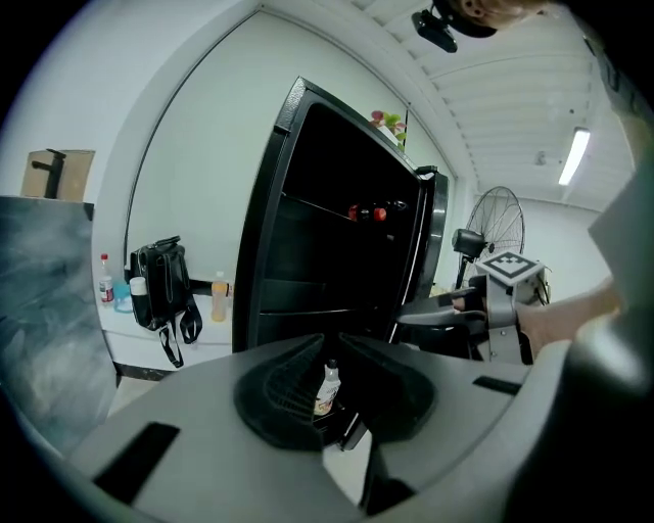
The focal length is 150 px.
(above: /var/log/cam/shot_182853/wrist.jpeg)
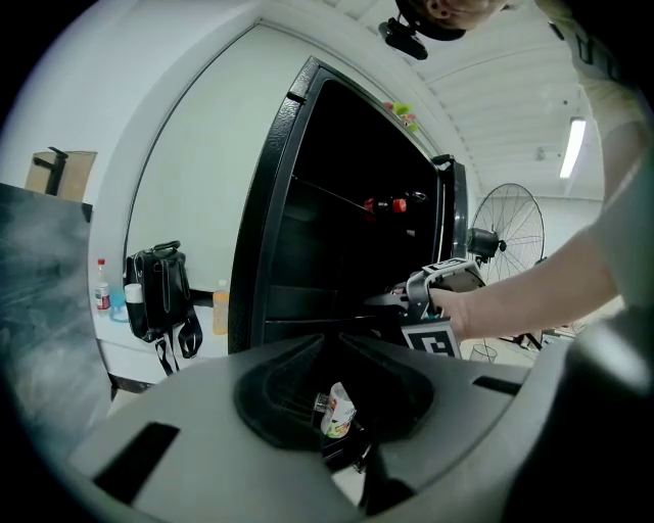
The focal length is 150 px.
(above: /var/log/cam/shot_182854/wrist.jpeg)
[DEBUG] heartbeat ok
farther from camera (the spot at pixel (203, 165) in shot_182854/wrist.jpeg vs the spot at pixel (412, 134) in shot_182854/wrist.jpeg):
the spot at pixel (203, 165) in shot_182854/wrist.jpeg
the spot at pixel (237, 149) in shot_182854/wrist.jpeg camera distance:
24.3 inches
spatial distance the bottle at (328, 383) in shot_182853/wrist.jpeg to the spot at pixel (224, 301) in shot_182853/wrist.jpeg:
21.2 inches
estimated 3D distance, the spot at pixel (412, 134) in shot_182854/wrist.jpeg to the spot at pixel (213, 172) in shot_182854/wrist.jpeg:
32.5 inches
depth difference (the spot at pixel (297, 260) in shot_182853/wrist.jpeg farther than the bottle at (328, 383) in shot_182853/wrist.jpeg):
6.5 inches
